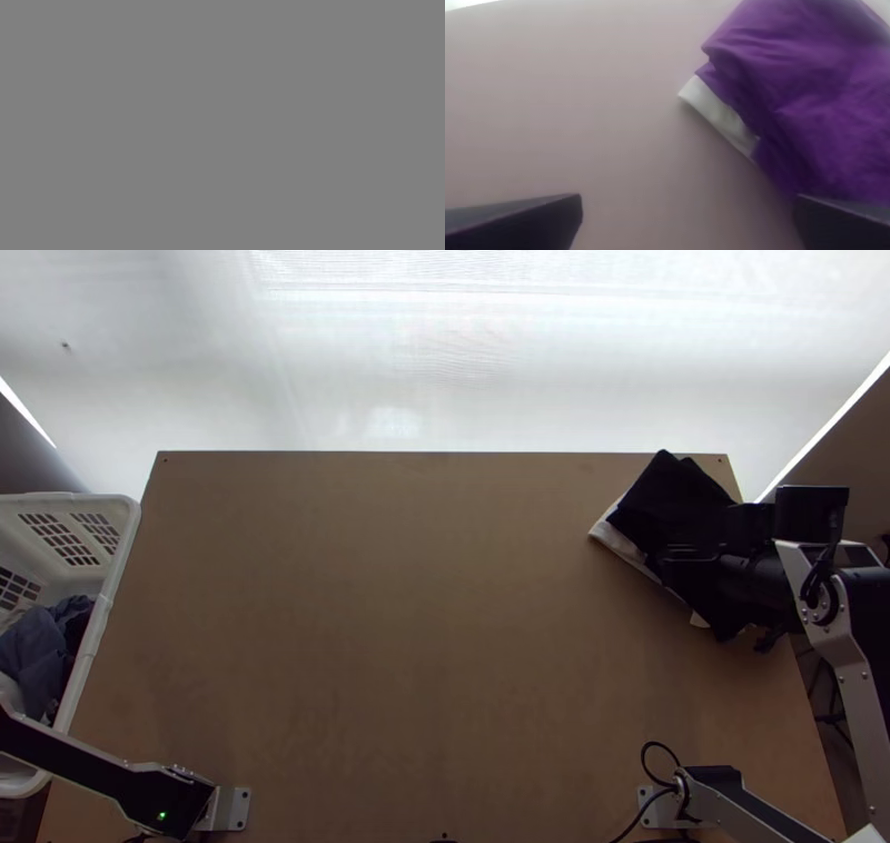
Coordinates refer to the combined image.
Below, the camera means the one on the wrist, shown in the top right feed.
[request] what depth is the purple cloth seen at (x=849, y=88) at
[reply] 25.9 centimetres.
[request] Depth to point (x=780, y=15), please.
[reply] 28.2 centimetres.
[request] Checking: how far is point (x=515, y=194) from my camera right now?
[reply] 38.0 centimetres.
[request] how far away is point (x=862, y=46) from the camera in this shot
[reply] 27.2 centimetres.
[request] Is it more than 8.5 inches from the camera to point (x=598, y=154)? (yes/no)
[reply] Yes.
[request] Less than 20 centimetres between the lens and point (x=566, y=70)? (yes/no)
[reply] No.
